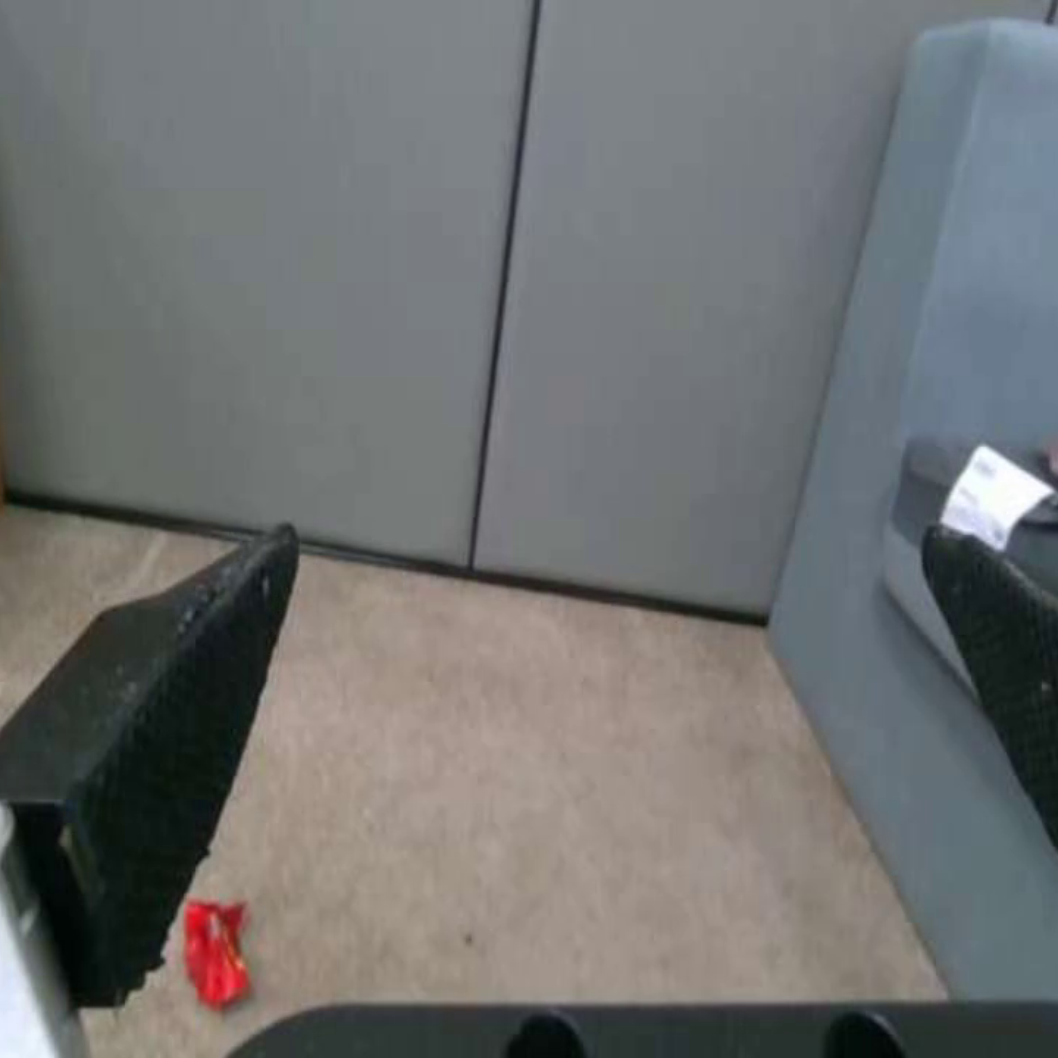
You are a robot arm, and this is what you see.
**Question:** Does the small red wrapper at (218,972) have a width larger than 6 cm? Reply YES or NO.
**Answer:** NO.

